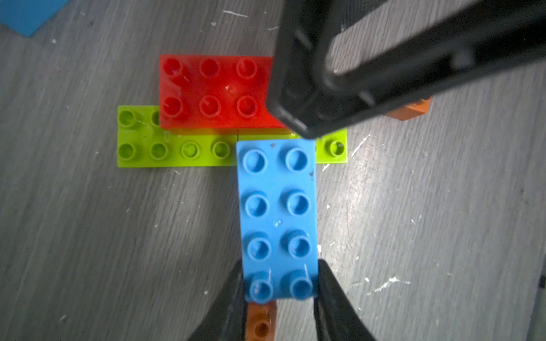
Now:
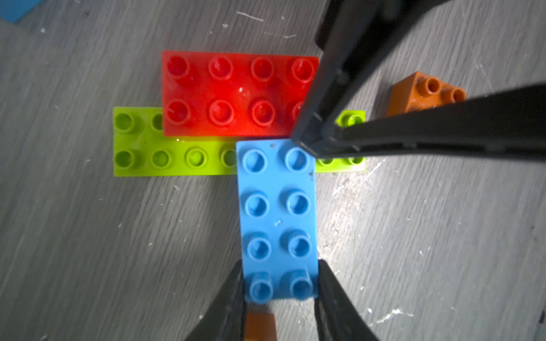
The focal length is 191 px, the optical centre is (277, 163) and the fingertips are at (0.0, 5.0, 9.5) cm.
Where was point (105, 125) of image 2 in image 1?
[110, 121]
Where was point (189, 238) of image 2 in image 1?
[191, 219]
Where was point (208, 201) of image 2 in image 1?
[206, 183]
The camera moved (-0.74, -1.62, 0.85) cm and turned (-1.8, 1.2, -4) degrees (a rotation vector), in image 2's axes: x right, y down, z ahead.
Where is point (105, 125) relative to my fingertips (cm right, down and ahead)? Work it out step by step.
In image 1: (110, 121)
Lens distortion: small
Corrected for the turn = (110, 121) rotated by (1.8, -1.2, 4) degrees = (105, 102)
Disparity in y = 102 - 125 = -23 px
Pixels from centre = 102 - 163 = -61 px
Depth = (focal length * move down - pixels from centre * move ahead) / disparity = (191 * (-1.62) - (-61) * 0.85) / (-23) = (-309.42 - (-51.85)) / (-23) = -257.57 / (-23) = 11.2 cm
Right of the camera ~ -10.2 cm
Down from the camera ~ -2.1 cm
From the fingertips = (right, down, depth) - fingertips = (-10.2, -2.1, 11.2) - (0.0, 5.0, 9.5) = (-10.2, -7.1, 1.7) cm
Is that point where the fingertips would close? no
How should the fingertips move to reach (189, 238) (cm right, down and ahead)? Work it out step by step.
In image 1: (191, 219)
Lens distortion: small
Corrected for the turn = (191, 219) rotated by (1.8, -1.2, 4) degrees = (183, 207)
Disparity in y = 207 - 238 = -31 px
Pixels from centre = 207 - 163 = 44 px
Depth = (focal length * move down - pixels from centre * move ahead) / disparity = (191 * (-1.62) - 44 * 0.85) / (-31) = (-309.42 - 37.4) / (-31) = -346.82 / (-31) = 11.2 cm
Right of the camera ~ -5.2 cm
Down from the camera ~ 4.1 cm
From the fingertips = (right, down, depth) - fingertips = (-5.2, 4.1, 11.2) - (0.0, 5.0, 9.5) = (-5.2, -0.9, 1.7) cm
Is that point where the fingertips would close? no
